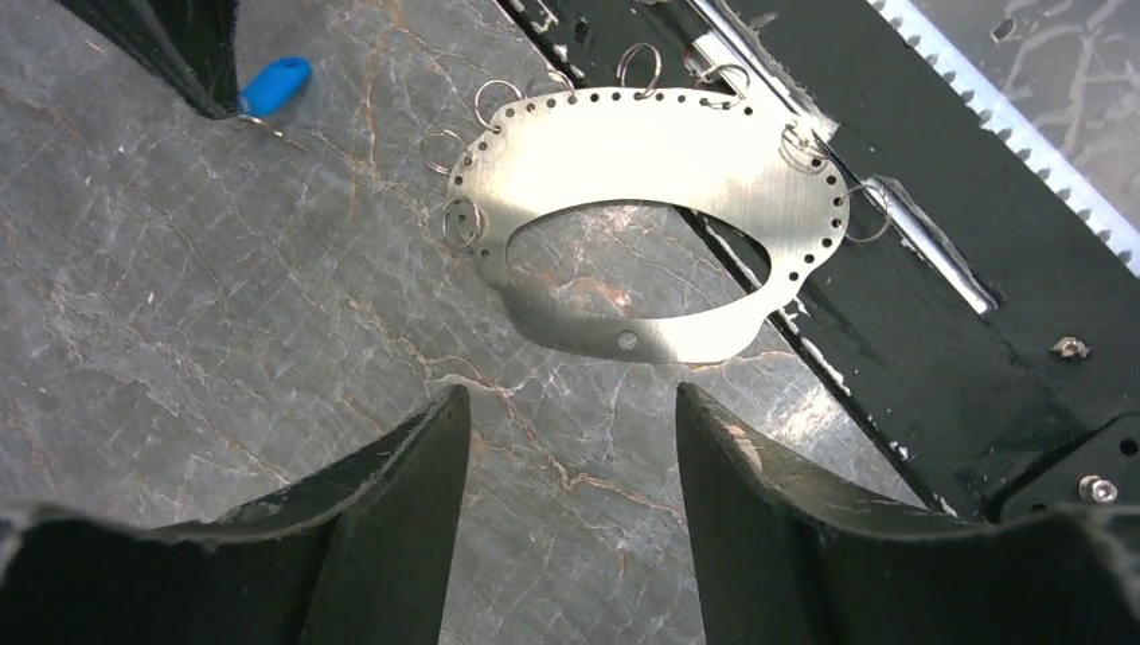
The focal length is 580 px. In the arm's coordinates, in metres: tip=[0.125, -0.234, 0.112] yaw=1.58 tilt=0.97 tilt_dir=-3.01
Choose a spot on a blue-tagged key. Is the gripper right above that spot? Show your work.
Blue-tagged key: pixel (282, 77)
Going straight down, the gripper lands at: (617, 384)
Error right in the image ≈ -0.157 m
Error up in the image ≈ 0.146 m
Image right, in the arm's axes = (cos(yaw), sin(yaw)) = (cos(1.58), sin(1.58)) = (-0.009, 1.000)
Image up, in the arm's axes = (-sin(yaw), cos(yaw)) = (-1.000, -0.009)
Move = error right · image right + error up · image up = -0.157 · (-0.009, 1.000) + 0.146 · (-1.000, -0.009) = (-0.145, -0.158) m
Target = tip + move = (0.125, -0.234) + (-0.145, -0.158) = (-0.020, -0.392) m
Distance to move = √((-0.145)² + (-0.158)²) = 0.214 m
Lined up (within 0.02 m)? 0.214 ≥ 0.02, so no
